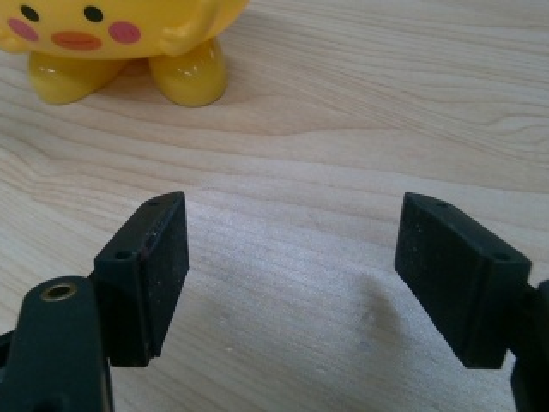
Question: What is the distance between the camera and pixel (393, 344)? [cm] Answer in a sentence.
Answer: The camera is 10.8 centimetres from pixel (393, 344).

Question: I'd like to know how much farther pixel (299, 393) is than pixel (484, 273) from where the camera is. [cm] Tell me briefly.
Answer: 3.1 centimetres, approximately.

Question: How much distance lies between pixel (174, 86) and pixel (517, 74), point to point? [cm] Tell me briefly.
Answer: Close to 15.1 centimetres.

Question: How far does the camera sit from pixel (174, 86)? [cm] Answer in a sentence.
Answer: Its depth is about 15.4 centimetres.

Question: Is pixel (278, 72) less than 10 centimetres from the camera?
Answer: nope

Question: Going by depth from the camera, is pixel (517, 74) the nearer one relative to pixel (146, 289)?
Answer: nope

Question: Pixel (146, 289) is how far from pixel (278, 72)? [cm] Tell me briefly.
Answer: Around 13.0 centimetres, point to point.

